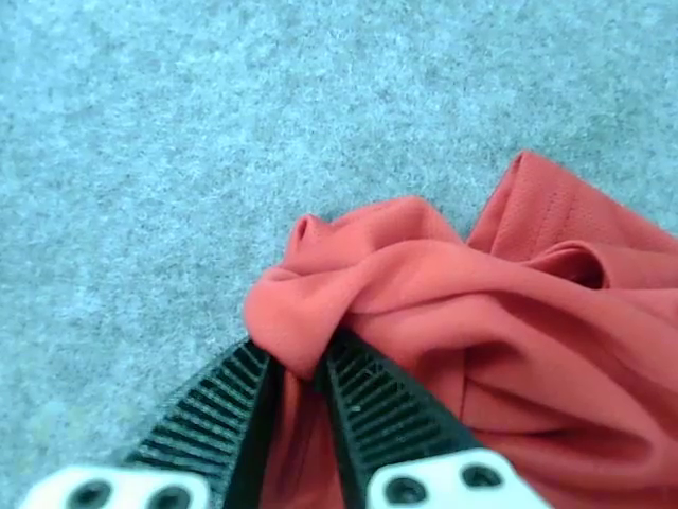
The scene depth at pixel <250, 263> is 5.8in.
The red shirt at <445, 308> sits 4.6in from the camera.
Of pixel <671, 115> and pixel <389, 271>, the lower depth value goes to pixel <389, 271>.
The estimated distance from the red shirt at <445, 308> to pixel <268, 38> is 4.2in.
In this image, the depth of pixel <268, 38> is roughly 6.3in.
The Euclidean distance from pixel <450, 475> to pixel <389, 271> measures 2.2in.
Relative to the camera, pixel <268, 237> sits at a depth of 5.9in.
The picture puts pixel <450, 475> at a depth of 2.9in.
